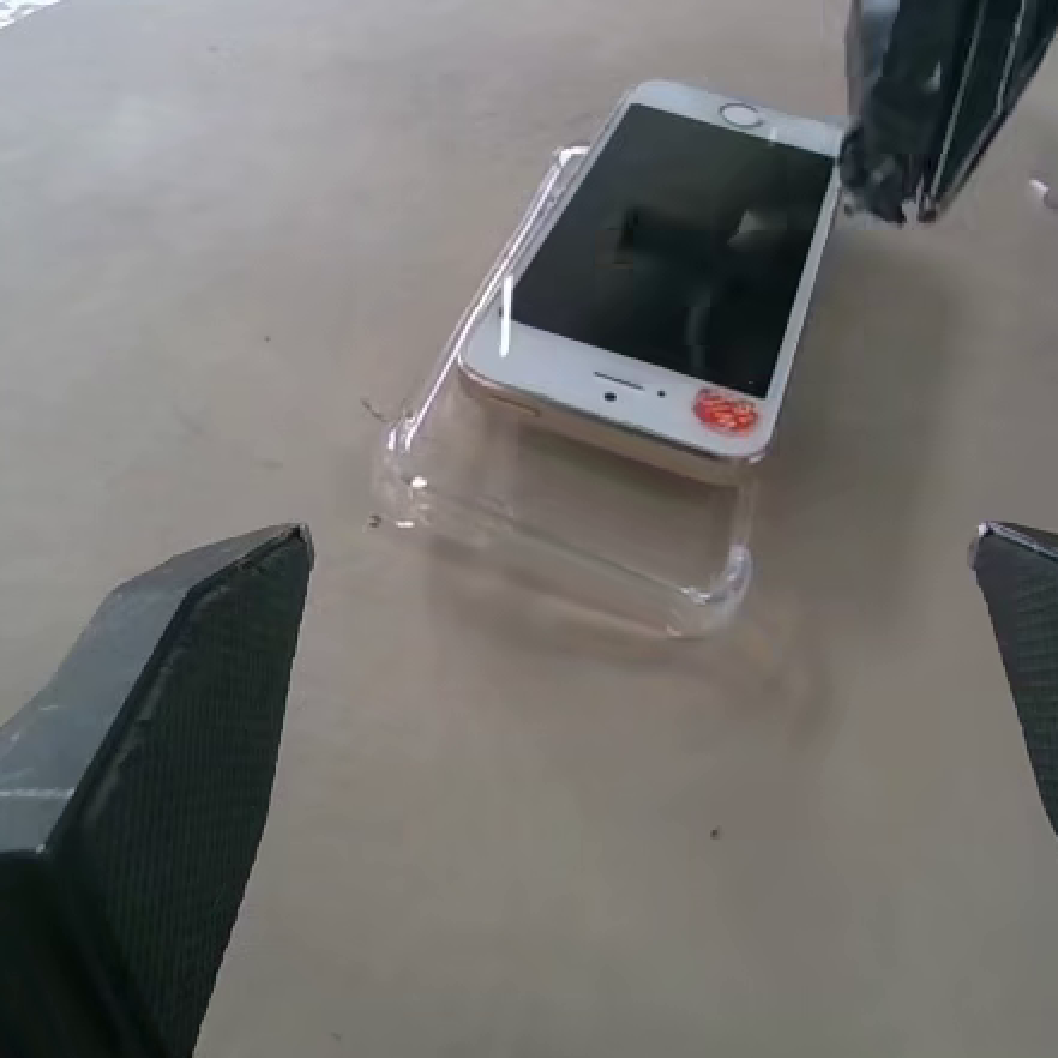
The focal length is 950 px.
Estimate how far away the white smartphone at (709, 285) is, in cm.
18.4
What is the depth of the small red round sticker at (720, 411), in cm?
16.1
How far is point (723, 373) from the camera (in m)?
0.167
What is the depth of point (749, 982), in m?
0.118
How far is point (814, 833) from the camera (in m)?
0.132
